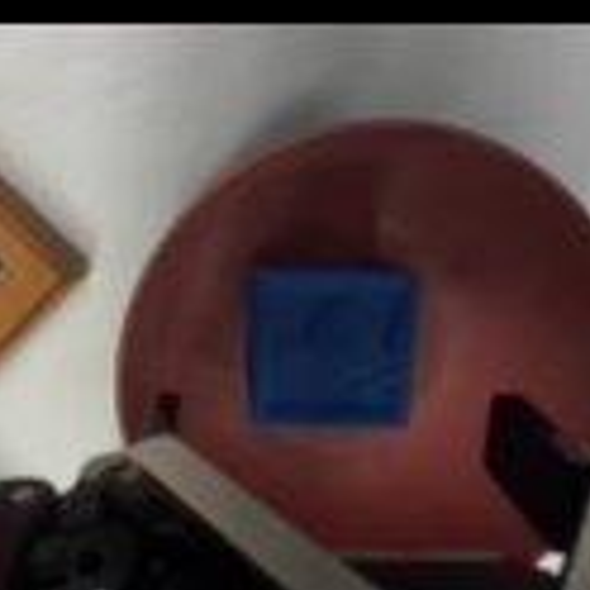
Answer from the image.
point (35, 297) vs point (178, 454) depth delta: 0.09 meters
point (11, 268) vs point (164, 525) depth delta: 0.10 meters
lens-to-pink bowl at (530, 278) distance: 0.23 meters
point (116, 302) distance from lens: 0.24 meters
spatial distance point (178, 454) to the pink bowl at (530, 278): 0.17 meters
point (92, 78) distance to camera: 0.23 meters
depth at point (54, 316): 0.24 meters
